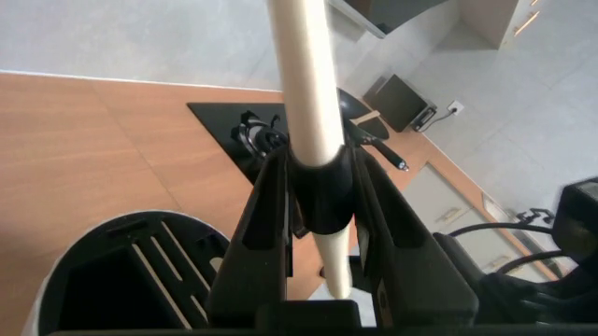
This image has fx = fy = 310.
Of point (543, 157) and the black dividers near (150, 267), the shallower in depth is the black dividers near (150, 267).
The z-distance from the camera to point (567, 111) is 1414 mm.
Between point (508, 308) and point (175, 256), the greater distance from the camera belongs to point (175, 256).
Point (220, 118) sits 772 mm from the camera.
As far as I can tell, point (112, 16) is 531 mm from the camera.
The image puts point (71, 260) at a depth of 179 mm.
